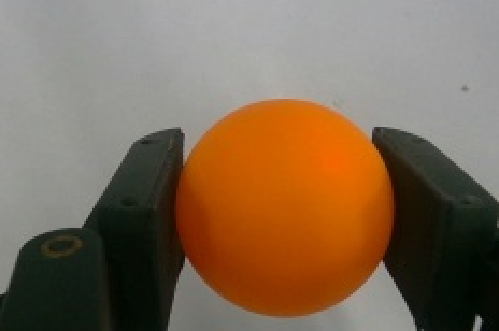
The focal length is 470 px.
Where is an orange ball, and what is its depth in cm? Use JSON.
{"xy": [284, 198], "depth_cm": 8.4}
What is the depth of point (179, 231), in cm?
9.4
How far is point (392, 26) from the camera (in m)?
0.17
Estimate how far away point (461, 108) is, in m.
0.17
